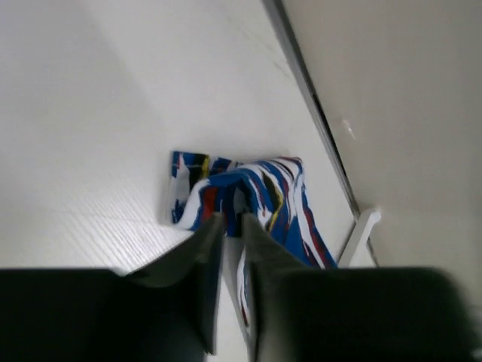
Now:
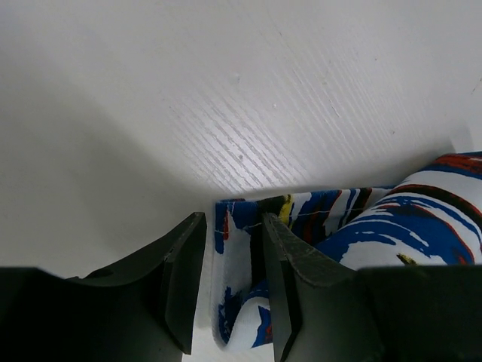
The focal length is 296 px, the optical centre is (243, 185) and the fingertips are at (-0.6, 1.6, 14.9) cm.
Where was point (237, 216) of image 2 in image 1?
[184, 158]
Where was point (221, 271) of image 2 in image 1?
[174, 189]
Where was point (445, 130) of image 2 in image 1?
[277, 147]
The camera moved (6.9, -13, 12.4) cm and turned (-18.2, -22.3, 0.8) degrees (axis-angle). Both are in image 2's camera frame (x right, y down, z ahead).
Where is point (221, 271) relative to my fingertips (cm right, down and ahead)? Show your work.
In image 1: (174, 189)
Lens distortion: small
Corrected for the turn = (174, 189) rotated by (18.2, 22.3, -0.8) degrees = (291, 92)
Shift in y = 92 − 271 = -179 px
Pixels from centre = 92 − 185 = -93 px
Depth = (focal length × move down − pixels from centre × move ahead) ÷ shift = (296 × (-13) − (-93) × 12.4) ÷ (-179) = (-3848 − (-1153.2)) ÷ (-179) = -2694.8 ÷ (-179) = 15.1 cm
Right of the camera = (x − centre x) × depth ÷ focal length = (221 − 243) × 15.1 ÷ 296 = -1.1 cm
Down from the camera = (y − centre y) × depth ÷ focal length = (271 − 185) × 15.1 ÷ 296 = 4.4 cm
From the fingertips = (right, down, depth) − fingertips = (-1.1, 4.4, 15.1) − (-0.6, 1.6, 14.9) = (-0.5, 2.8, 0.2) cm
Would closing now pinch that exact spot? no
